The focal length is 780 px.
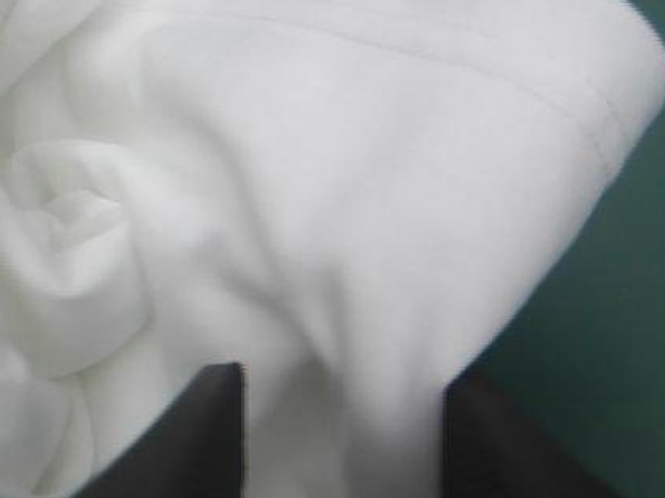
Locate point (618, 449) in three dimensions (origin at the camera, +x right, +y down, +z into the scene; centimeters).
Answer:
(7.3, 5.1, 20.6)

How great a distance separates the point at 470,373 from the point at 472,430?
0.01 meters

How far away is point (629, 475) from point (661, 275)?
0.05 metres

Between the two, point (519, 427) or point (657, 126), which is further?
point (657, 126)

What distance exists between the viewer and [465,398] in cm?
10.6

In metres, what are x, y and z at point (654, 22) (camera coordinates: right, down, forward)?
(0.086, -0.060, 0.208)

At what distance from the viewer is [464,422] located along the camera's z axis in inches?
4.11

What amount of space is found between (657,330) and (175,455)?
0.15 meters

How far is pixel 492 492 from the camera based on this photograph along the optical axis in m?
0.09

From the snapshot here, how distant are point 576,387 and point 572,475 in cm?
12.6

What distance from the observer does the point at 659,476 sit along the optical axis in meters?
0.20

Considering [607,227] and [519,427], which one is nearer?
[519,427]

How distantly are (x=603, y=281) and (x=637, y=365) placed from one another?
0.90 inches

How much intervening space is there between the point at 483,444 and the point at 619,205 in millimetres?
130

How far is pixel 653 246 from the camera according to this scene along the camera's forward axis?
0.21 m

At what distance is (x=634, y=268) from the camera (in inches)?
8.13

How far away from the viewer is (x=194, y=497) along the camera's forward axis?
3.64 inches

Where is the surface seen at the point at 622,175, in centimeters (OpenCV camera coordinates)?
(7.6, -1.9, 20.7)

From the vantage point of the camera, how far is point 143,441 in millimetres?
95

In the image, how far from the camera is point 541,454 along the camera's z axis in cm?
9.2
